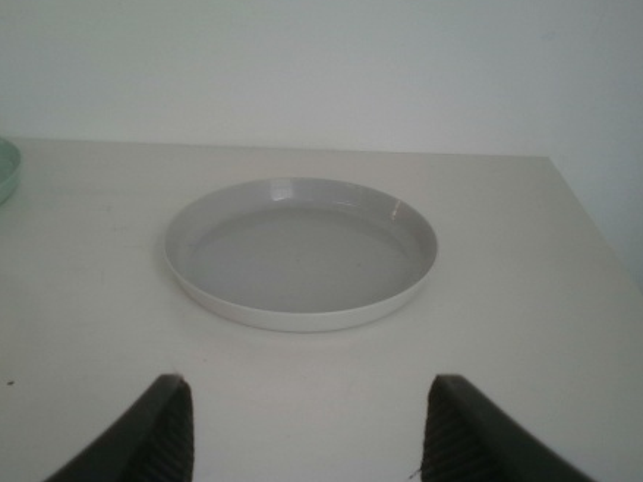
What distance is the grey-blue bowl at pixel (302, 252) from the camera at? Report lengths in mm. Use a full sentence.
From where the picture was taken, the grey-blue bowl at pixel (302, 252) is about 470 millimetres away.
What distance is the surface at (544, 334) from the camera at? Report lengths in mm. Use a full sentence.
From where the picture was taken, the surface at (544, 334) is about 399 millimetres away.
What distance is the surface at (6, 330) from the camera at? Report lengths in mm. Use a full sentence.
From where the picture was taken, the surface at (6, 330) is about 381 millimetres away.
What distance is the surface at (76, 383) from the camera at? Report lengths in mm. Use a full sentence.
From where the picture was taken, the surface at (76, 383) is about 343 millimetres away.
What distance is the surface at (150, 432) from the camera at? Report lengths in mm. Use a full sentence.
From where the picture was taken, the surface at (150, 432) is about 90 millimetres away.
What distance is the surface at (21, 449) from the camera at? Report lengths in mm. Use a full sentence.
From where the picture was taken, the surface at (21, 449) is about 301 millimetres away.
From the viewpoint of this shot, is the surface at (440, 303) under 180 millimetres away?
No.
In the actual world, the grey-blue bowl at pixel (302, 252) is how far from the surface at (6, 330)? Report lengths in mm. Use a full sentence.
A string stretched from the grey-blue bowl at pixel (302, 252) to the surface at (6, 330) would measure 200 millimetres.
